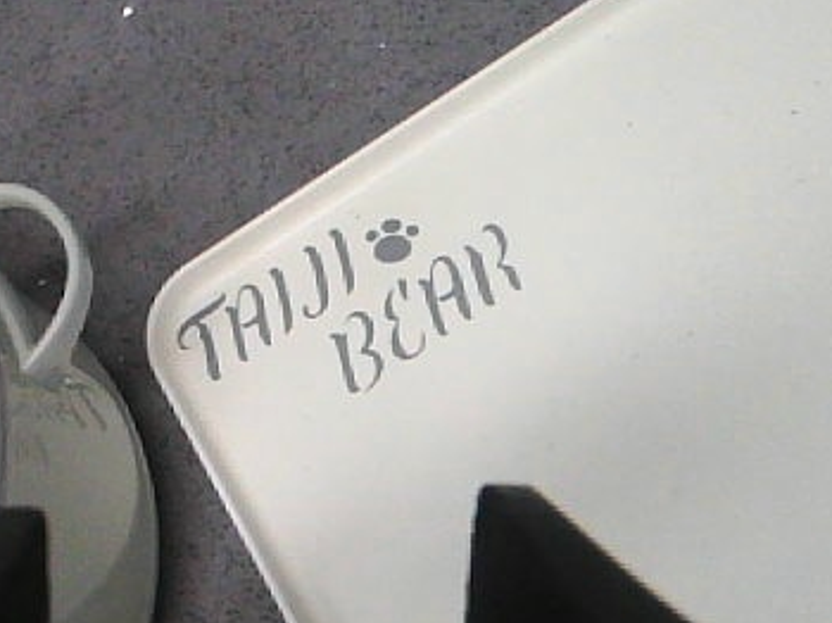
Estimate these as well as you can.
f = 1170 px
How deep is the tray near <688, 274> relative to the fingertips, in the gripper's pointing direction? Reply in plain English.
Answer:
Measured along the approach axis, the fingertips are short of the tray near <688, 274> by 29.4 cm.
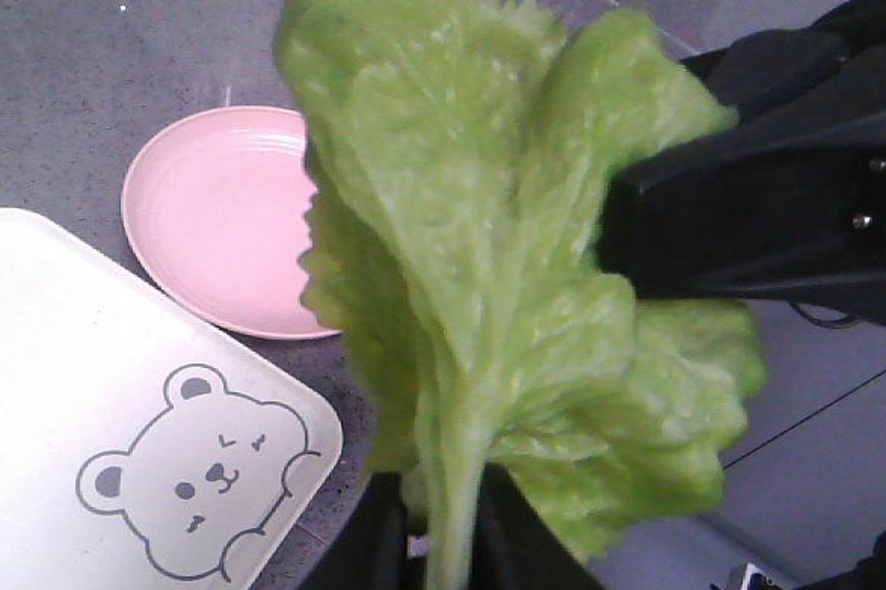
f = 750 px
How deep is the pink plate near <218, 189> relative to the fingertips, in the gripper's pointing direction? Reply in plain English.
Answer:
Measured along the approach axis, the fingertips are short of the pink plate near <218, 189> by 42.4 cm.
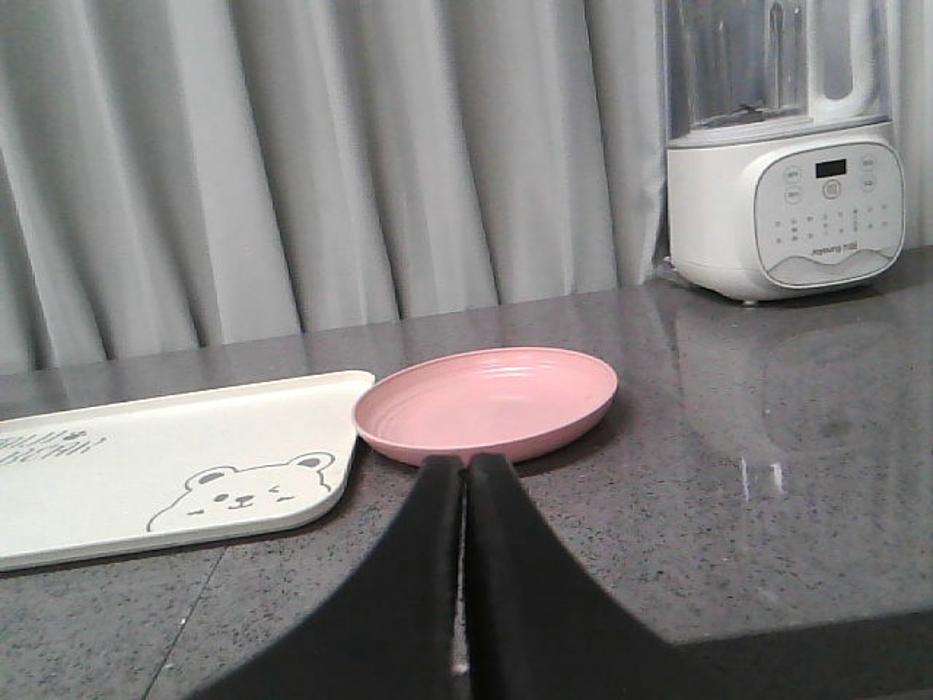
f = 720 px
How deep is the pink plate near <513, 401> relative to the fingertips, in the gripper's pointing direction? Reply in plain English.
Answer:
Measured along the approach axis, the fingertips are short of the pink plate near <513, 401> by 40.2 cm.
